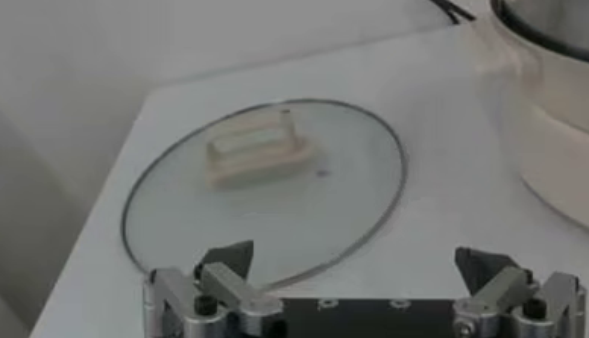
the spot at (88,326) depth (from camera) (cm) = 39.5
the spot at (559,255) depth value (cm) = 33.7
camera-to-spot at (204,141) distance (cm) = 56.2
sensor-to-spot at (451,215) distance (cm) = 38.9
estimated 3D distance, the spot at (41,328) to the spot at (451,215) (cm) = 33.1
real distance the spot at (88,326) to the spot at (204,141) (cm) = 23.0
